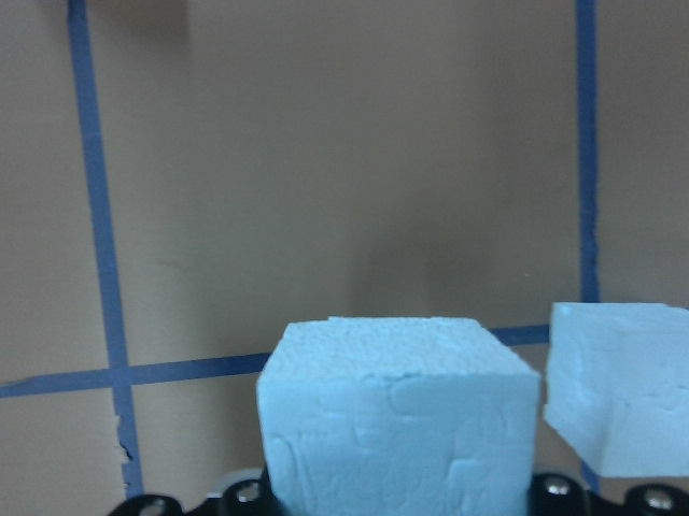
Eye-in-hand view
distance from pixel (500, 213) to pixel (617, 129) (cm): 7
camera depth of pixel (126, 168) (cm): 25
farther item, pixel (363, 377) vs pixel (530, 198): pixel (530, 198)
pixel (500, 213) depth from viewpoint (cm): 26
